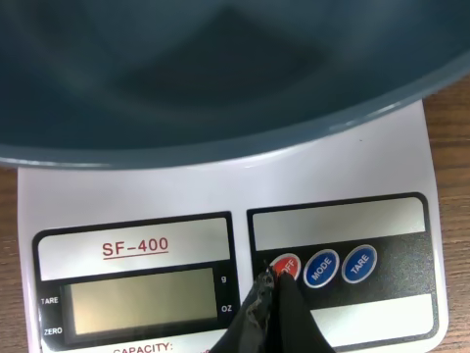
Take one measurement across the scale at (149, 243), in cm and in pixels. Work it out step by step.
Real span ≈ 15.2 cm
Edges: (22, 264), (439, 225)
Apparent span = sqrt((439 - 22)^2 + (264 - 225)^2) = 419 px
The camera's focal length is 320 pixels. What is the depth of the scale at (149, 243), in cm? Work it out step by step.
Distance = focal length * real span / apparent span = 320 * 15.2 / 419 = 11.6 cm
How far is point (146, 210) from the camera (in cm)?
11.3
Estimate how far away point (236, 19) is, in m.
0.11
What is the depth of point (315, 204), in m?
0.12
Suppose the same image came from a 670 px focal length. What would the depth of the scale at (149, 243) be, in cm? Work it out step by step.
Distance = focal length * real span / apparent span = 670 * 15.2 / 419 = 24.3 cm
